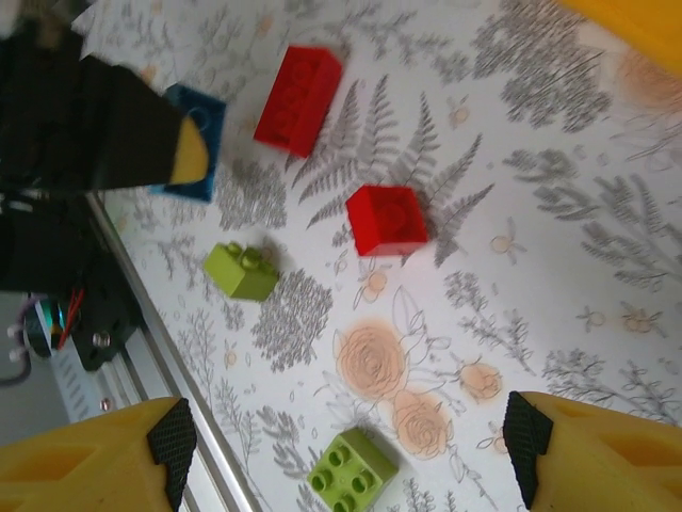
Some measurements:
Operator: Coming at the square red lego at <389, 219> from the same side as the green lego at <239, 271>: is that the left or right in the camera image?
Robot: left
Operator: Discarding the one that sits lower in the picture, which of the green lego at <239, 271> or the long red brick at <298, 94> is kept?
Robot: the long red brick
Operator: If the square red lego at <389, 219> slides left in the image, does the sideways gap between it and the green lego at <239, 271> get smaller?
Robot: yes
